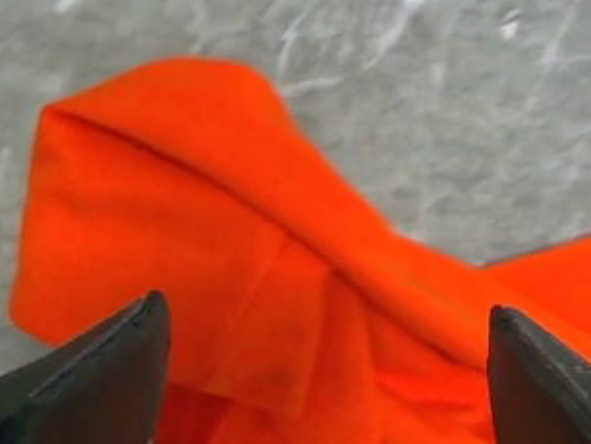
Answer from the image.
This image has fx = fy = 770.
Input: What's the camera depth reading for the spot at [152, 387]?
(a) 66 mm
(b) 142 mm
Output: b
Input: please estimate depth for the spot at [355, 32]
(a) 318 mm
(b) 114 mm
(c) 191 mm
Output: a
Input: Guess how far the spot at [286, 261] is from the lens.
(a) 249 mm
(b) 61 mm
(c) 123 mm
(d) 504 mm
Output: a
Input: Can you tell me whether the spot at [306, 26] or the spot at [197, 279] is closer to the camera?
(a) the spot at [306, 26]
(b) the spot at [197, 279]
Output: b
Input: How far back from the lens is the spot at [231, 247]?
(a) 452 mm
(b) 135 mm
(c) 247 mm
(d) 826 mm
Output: c
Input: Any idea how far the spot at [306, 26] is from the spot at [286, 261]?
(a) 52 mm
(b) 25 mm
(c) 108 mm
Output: c
